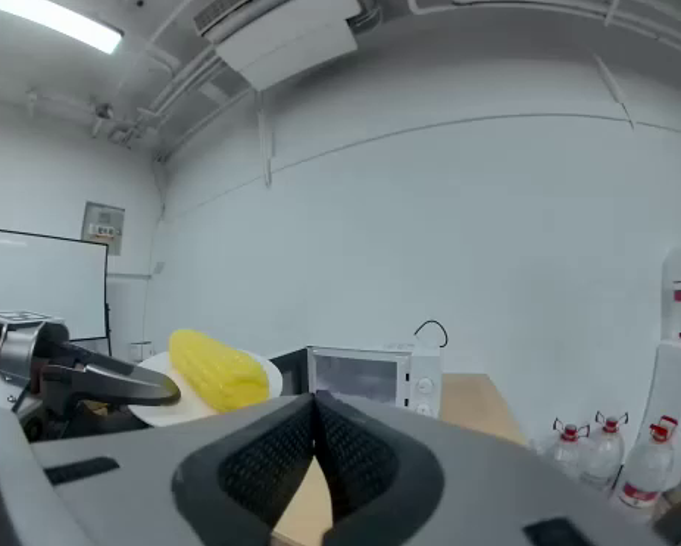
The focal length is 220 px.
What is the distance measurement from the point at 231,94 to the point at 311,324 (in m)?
2.16

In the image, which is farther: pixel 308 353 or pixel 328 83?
pixel 328 83

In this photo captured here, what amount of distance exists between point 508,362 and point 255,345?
1460mm

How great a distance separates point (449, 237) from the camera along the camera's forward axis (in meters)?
1.03

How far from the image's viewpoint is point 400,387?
0.56 meters

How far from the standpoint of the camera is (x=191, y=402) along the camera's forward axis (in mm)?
138

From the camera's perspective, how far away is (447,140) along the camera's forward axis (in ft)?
3.47

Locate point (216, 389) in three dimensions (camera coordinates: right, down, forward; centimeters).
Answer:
(-8.8, 8.5, 13.5)

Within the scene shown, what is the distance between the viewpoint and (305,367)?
64.5 cm

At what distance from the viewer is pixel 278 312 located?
1337 millimetres

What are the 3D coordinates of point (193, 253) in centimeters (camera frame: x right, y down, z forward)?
(-130.1, -17.8, 172.2)

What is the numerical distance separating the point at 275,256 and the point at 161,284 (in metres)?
1.58

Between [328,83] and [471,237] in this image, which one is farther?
[328,83]

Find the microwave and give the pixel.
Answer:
[364,376]

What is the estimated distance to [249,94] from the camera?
5.087ft

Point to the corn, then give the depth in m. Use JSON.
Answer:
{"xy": [218, 370], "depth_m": 0.145}

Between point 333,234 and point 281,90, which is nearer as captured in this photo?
point 333,234

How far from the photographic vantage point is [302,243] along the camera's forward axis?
1319 millimetres

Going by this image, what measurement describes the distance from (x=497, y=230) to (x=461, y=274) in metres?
0.28
